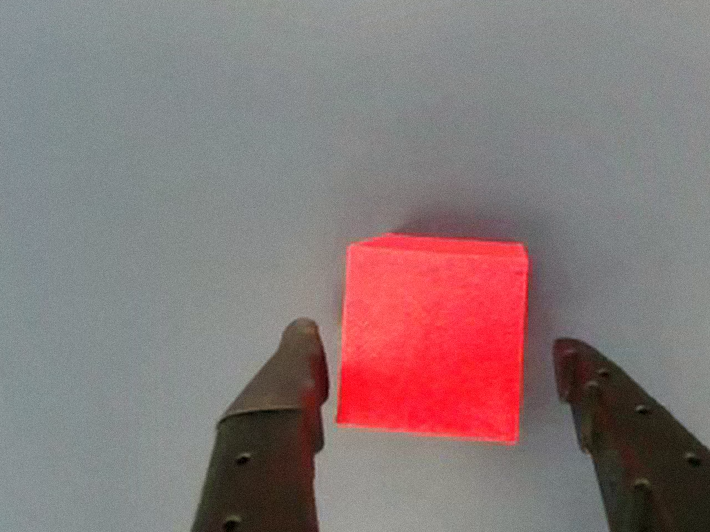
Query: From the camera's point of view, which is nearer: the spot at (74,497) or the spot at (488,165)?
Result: spot at (488,165)
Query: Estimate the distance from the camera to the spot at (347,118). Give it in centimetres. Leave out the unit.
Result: 15.3
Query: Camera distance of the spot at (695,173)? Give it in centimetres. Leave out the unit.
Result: 13.7
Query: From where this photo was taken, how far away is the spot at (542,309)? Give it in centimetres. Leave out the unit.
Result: 15.2
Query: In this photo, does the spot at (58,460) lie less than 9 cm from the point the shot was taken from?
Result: no
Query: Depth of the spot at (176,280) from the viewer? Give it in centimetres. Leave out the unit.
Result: 17.0
